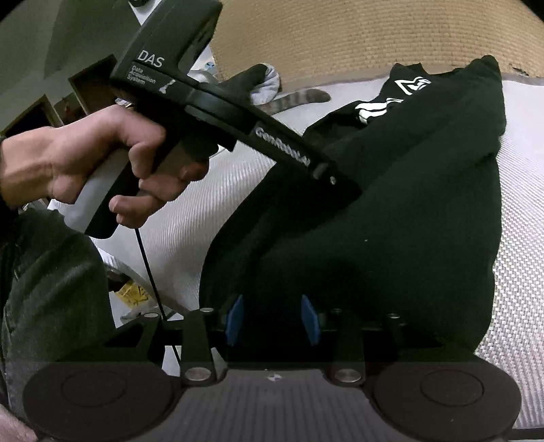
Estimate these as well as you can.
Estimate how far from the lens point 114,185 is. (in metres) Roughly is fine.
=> about 0.14 m
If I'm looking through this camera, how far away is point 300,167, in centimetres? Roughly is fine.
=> about 13 cm
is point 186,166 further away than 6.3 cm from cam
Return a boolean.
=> true
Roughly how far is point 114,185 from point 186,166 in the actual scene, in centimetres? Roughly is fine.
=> about 5 cm
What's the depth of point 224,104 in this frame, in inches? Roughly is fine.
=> about 4 in
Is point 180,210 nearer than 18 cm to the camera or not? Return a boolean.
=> false
